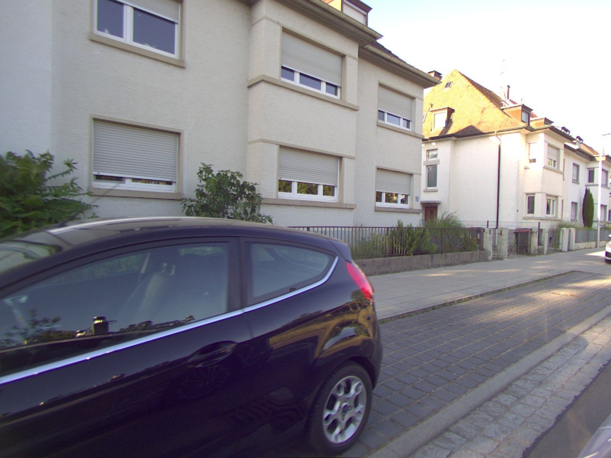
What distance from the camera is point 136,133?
8587 millimetres

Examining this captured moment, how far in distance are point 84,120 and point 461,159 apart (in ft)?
75.8

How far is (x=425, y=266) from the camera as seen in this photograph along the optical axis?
421 inches

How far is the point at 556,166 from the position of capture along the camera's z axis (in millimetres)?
23487

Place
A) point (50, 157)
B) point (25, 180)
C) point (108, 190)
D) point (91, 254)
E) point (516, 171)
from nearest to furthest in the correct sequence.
1. point (91, 254)
2. point (25, 180)
3. point (50, 157)
4. point (108, 190)
5. point (516, 171)

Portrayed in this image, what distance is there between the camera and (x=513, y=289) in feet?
26.4

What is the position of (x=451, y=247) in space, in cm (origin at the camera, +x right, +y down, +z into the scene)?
(474, 58, 1215)

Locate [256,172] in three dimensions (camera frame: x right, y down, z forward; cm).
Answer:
(-126, -142, 993)

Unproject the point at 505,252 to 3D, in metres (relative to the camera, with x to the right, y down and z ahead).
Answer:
(8.94, 0.99, 16.59)

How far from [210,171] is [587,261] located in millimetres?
13897

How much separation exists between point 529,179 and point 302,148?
18662 millimetres

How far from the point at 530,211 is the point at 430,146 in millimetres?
8399

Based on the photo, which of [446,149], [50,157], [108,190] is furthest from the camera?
[446,149]

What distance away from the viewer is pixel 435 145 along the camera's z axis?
25985mm

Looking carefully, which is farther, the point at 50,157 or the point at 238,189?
the point at 238,189

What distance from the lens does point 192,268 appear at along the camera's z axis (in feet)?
10.5

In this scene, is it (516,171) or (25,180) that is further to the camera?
(516,171)

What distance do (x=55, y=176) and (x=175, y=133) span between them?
272 centimetres

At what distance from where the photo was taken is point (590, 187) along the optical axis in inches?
1221

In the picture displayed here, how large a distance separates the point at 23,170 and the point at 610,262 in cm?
1754

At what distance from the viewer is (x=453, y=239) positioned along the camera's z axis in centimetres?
1196

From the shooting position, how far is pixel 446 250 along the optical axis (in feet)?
39.7

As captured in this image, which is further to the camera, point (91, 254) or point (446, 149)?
point (446, 149)
